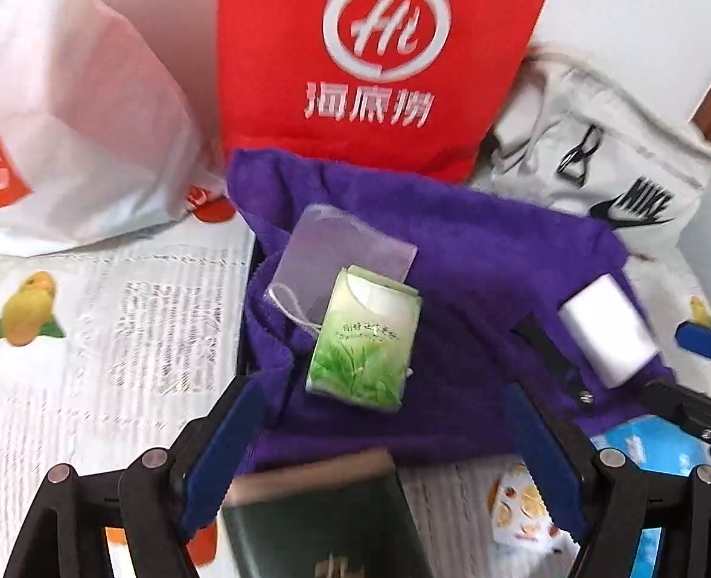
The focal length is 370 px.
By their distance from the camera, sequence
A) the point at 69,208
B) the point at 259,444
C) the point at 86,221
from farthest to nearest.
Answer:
the point at 86,221 > the point at 69,208 > the point at 259,444

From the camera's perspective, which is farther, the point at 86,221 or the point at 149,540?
the point at 86,221

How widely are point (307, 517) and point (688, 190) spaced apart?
0.508 metres

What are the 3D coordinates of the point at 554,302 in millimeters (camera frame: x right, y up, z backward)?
(171, -13, -288)

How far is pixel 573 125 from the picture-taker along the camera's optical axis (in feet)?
0.907

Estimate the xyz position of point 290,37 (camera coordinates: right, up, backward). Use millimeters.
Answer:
(-46, 164, -200)

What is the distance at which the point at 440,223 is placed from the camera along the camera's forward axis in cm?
30.7

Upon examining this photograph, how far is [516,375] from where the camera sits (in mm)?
244

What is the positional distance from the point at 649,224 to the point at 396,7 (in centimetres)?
35.6

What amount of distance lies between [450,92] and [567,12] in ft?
0.756

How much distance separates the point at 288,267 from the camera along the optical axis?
224 millimetres

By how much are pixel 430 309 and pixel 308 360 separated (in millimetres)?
96

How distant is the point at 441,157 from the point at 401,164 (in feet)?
0.121

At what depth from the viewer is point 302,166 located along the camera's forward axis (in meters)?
0.267

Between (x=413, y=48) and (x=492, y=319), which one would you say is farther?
(x=492, y=319)

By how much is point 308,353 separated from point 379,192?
5.49 inches

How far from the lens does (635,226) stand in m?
0.321

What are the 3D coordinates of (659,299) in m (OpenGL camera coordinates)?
(0.364, -0.014, -0.336)

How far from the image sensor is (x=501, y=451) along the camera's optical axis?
0.632 feet

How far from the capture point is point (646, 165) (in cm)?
28.0

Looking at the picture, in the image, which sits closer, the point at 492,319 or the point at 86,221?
the point at 86,221

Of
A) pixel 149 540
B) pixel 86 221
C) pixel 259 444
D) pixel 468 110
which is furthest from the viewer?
pixel 468 110

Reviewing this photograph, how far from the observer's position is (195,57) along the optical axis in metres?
0.266
